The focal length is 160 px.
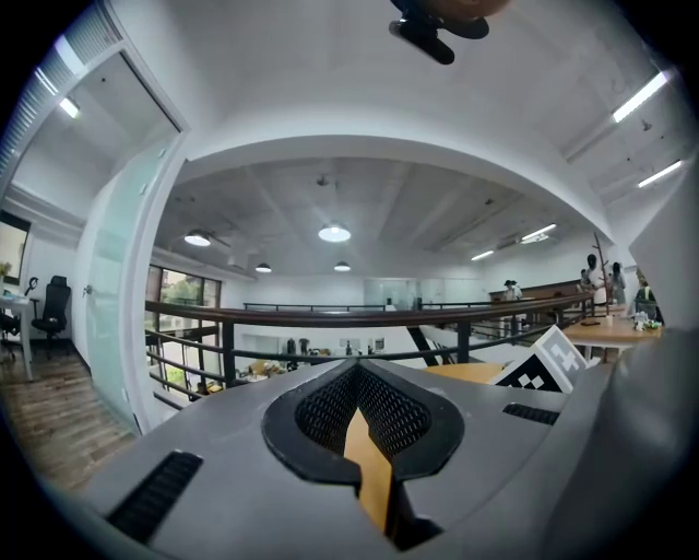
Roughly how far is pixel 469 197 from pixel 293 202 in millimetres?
4161

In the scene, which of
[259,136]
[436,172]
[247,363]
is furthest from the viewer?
[247,363]

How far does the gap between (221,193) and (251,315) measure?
369.9 cm

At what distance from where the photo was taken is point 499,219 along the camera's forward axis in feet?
12.240

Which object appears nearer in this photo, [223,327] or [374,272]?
[223,327]

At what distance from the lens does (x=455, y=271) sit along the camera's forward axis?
6077 millimetres

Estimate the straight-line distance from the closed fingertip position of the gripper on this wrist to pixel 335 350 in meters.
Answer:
7.181

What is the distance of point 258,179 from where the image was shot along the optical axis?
270.9 centimetres

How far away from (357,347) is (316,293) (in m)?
2.847

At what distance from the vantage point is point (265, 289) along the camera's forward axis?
5938mm

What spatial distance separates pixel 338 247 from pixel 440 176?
13.722 feet

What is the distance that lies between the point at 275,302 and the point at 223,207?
3.739 metres

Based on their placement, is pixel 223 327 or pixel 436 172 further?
pixel 436 172

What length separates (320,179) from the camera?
2.268 meters

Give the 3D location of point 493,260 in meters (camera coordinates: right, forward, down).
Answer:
(5.627, 5.500, -0.735)

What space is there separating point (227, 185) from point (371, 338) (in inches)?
266.30

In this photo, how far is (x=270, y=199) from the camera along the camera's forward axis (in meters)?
3.363

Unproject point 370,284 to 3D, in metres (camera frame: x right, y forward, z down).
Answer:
(0.662, 6.197, 0.219)

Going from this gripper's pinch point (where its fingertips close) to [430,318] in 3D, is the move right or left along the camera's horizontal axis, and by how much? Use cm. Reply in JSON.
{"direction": "right", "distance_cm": 38.8}

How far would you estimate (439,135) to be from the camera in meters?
0.979

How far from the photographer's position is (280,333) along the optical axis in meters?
6.337

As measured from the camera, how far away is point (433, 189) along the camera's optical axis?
3.169m

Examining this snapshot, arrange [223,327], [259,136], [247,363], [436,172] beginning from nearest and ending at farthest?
[223,327]
[259,136]
[436,172]
[247,363]

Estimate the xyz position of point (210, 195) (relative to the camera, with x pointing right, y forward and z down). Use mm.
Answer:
(-3129, 2732, -1839)

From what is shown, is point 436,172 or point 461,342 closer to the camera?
point 461,342

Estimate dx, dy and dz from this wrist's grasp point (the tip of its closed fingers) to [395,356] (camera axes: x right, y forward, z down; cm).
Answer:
(20.9, 67.5, 33.7)

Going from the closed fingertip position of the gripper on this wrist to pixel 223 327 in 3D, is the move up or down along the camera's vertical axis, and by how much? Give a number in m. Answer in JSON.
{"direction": "down", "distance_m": 0.216}
